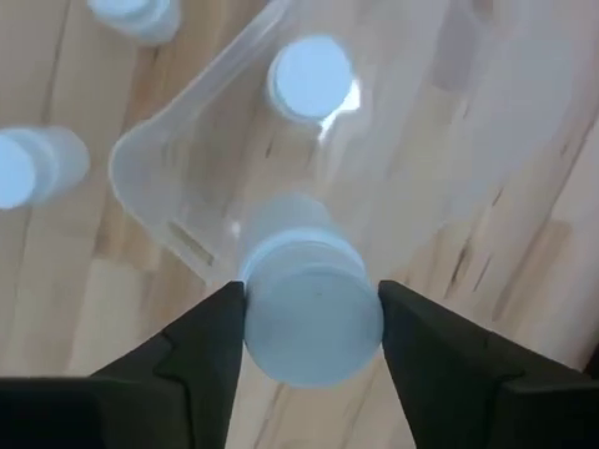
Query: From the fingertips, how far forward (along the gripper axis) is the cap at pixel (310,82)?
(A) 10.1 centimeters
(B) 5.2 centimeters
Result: (A)
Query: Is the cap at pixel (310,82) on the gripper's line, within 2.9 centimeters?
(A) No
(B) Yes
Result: (A)
